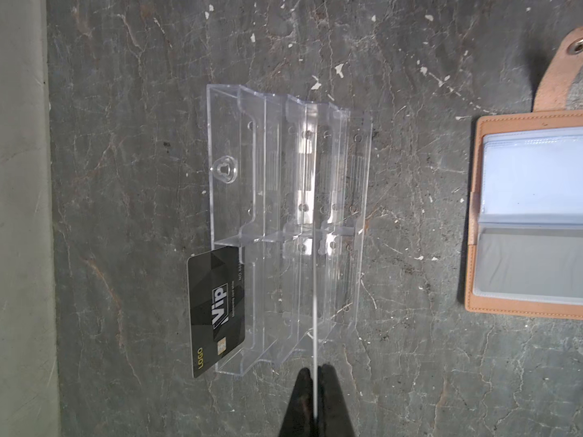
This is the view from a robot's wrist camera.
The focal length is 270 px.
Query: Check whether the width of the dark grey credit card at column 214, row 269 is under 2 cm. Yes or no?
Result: No
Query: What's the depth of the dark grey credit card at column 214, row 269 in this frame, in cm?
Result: Approximately 19.7 cm
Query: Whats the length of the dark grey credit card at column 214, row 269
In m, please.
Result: Approximately 0.082 m
